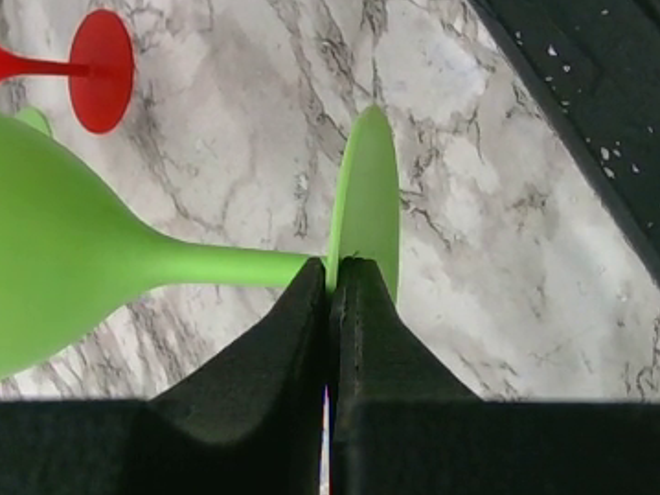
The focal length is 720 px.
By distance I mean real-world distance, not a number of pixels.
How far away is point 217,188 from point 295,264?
0.678 ft

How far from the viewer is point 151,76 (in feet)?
1.32

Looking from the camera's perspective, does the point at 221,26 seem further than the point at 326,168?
Yes

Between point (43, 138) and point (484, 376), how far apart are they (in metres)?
0.17

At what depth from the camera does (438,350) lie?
282 mm

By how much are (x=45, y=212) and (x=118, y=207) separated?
1.8 cm

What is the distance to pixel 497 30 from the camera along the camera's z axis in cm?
25.1

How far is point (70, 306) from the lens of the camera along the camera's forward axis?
0.17 meters

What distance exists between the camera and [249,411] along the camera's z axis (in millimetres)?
76

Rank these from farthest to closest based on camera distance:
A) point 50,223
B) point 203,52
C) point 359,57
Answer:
point 203,52, point 359,57, point 50,223

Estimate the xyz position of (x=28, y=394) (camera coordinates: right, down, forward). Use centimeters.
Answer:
(-21.5, 10.4, 53.7)

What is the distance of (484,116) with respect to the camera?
258 mm

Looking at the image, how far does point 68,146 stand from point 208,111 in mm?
147

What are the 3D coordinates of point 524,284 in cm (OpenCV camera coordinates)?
(6.9, 1.3, 25.3)

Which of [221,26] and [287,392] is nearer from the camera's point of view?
[287,392]

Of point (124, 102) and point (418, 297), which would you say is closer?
point (418, 297)

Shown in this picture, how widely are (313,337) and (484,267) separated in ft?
0.56

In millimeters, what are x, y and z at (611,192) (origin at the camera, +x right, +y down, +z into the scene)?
(91, -18, 228)

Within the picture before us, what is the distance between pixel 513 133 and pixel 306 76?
108mm

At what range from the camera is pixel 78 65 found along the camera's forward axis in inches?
16.73

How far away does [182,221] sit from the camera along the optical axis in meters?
0.39

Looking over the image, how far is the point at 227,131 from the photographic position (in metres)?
0.36

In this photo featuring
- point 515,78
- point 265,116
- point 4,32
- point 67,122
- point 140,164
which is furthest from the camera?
point 4,32
